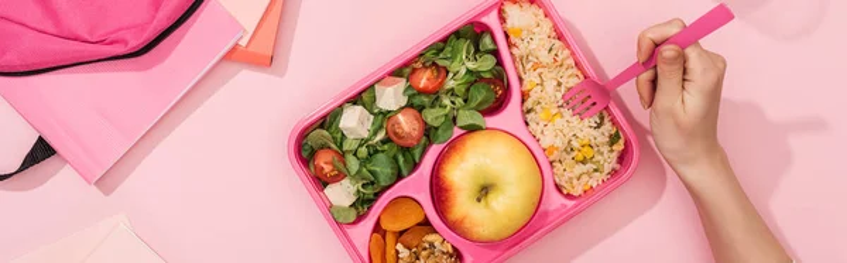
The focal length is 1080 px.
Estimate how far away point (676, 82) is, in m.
0.670
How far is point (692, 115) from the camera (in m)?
0.684
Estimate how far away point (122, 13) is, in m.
0.767
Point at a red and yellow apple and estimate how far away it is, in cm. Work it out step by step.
Position in the image: (486, 185)
Endpoints: (475, 241), (499, 130)
Apparent span = √((499 − 475)² + (241 − 130)²) = 114 px
True span ≈ 7.5 cm
Depth = focal length × true span / apparent span = 1080 × 7.5 / 114 = 71.1 cm
